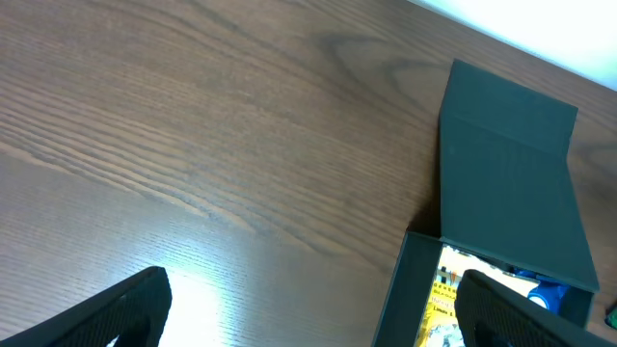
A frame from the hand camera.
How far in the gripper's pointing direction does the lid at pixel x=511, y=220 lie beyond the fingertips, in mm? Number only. 232
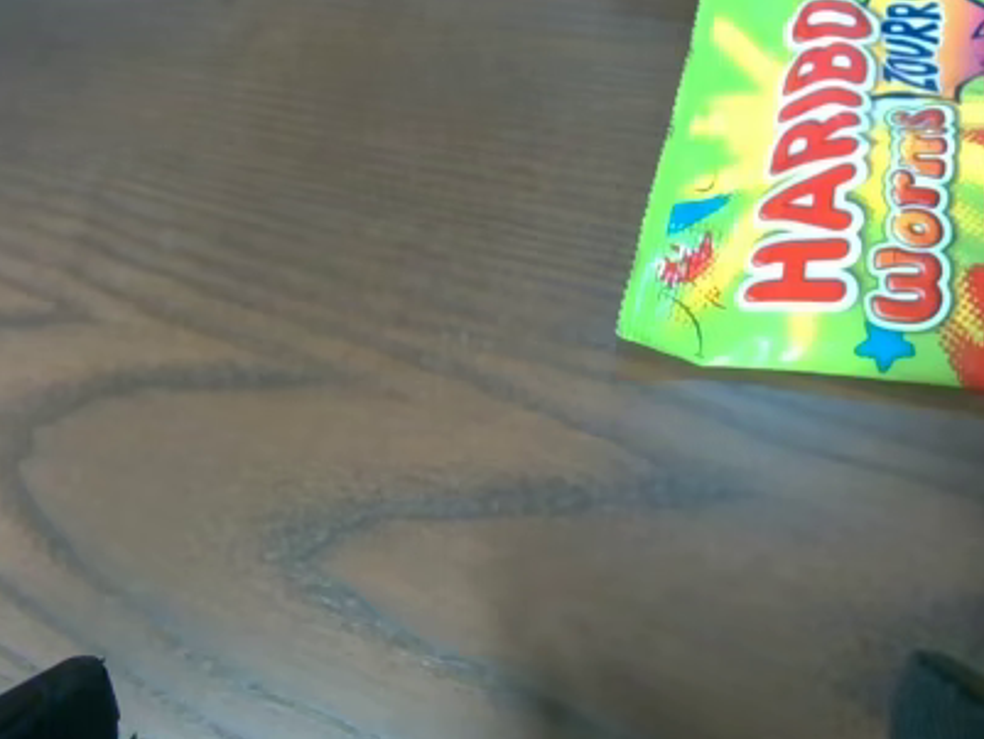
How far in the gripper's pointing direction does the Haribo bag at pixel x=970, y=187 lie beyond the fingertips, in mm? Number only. 122
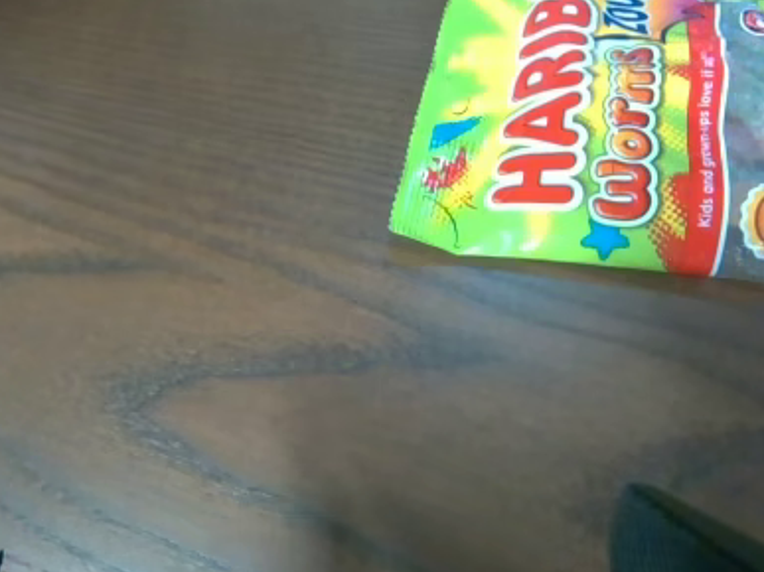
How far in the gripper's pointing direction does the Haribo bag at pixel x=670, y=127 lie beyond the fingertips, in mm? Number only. 118
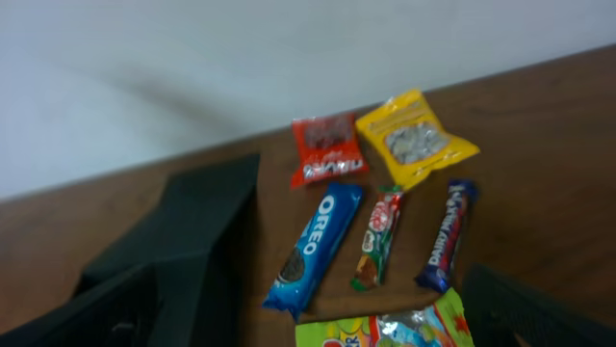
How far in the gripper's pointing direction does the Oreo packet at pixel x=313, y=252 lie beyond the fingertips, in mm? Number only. 218
